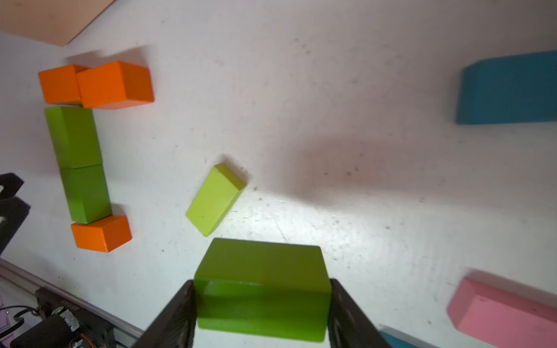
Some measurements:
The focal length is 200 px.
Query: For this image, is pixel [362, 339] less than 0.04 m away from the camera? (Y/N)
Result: N
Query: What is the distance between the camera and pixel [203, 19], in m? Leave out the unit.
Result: 0.159
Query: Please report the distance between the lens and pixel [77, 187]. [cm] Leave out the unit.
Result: 20.9
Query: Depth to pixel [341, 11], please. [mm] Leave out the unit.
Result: 133
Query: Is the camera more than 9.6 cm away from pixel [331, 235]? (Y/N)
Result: Y
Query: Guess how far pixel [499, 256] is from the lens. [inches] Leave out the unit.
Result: 5.3
